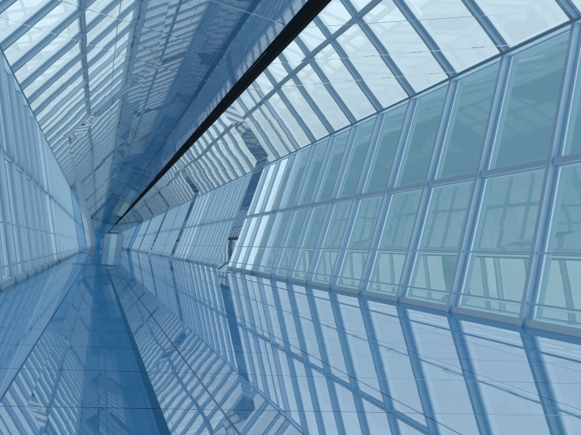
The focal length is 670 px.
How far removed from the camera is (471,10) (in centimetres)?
887

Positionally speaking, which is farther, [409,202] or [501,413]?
[409,202]

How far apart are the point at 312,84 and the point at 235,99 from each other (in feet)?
5.37

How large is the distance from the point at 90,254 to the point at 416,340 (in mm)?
37881

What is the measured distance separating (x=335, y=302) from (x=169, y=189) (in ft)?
91.7

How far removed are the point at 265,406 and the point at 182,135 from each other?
15066mm

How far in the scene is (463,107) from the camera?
133 feet

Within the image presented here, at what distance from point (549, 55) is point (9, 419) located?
4706cm

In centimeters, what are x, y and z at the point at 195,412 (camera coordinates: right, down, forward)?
(-44, 85, 345)

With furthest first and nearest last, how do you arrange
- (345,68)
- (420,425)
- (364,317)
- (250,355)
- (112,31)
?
(345,68)
(112,31)
(364,317)
(250,355)
(420,425)

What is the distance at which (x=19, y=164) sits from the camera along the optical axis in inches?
616

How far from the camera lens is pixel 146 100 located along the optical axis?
15.0m

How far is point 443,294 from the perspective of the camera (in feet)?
117

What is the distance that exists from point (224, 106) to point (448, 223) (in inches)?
956

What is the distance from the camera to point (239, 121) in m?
16.2

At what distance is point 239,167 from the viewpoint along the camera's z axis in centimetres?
3021

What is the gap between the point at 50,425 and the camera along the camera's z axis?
3.03m

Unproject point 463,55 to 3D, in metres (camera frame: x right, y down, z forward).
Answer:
(3.15, -2.86, 11.97)

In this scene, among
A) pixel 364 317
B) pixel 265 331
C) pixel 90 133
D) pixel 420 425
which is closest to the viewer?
pixel 420 425

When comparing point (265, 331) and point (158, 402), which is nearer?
point (158, 402)

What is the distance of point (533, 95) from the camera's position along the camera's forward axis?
43.2 meters

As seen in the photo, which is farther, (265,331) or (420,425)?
(265,331)

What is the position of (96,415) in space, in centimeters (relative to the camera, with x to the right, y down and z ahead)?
(-85, 82, 325)
